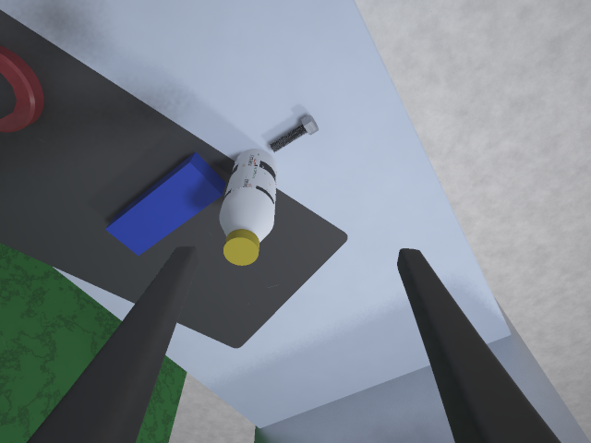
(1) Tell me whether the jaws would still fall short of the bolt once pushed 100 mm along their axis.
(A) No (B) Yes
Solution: (B) Yes
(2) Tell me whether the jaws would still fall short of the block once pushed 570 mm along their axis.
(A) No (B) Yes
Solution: (A) No
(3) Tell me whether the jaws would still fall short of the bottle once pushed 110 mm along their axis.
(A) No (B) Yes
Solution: (B) Yes
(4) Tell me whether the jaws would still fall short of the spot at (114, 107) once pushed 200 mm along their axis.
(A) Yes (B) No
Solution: (A) Yes
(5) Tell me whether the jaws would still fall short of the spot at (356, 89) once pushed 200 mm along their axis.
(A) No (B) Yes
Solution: (B) Yes
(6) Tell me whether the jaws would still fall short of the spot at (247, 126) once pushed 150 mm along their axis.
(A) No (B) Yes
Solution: (B) Yes
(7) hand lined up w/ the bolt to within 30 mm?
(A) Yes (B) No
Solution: (B) No
